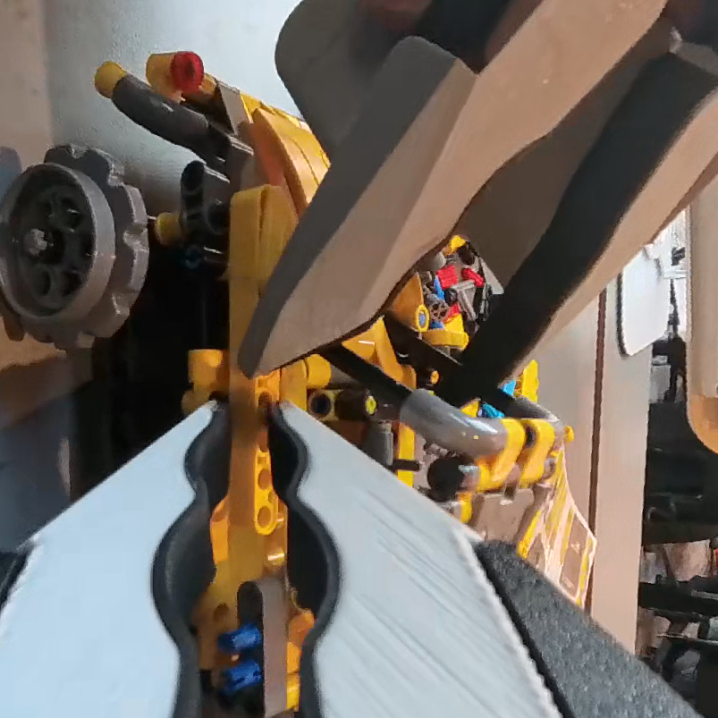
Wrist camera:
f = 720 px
**Question:** The yellow beam at (249, 499) closer than 0.08 m to the lens? (yes/no)
**Answer:** no

**Question:** Depth reading at point (696, 557)?
**Answer:** ~4.345 m

**Question:** Where along the depth axis is point (396, 707), counting from the camera?
**Answer:** ~0.070 m

**Question:** What is the depth value of point (471, 135)?
**Answer:** ~0.128 m

**Question:** How far is point (277, 309) from where the picture was taken?
**Answer:** ~0.138 m

